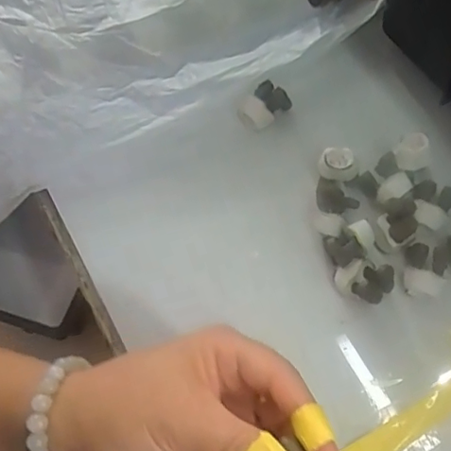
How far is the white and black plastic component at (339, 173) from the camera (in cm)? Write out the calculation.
Opposite edges: (336, 147), (339, 215)
Physical size ≈ 3.9 cm
Apparent size = √((339 - 336)² + (215 - 147)²) = 68 px
Focal length ≈ 550 px
Distance = focal length · physical size / apparent size = 550 · 3.9 / 68 = 31.5 cm
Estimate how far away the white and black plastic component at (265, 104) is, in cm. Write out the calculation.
Opposite edges: (243, 122), (285, 90)
Physical size ≈ 3.3 cm
Apparent size = √((285 - 243)² + (122 - 90)²) = 53 px
Distance = focal length · physical size / apparent size = 550 · 3.3 / 53 = 34.2 cm
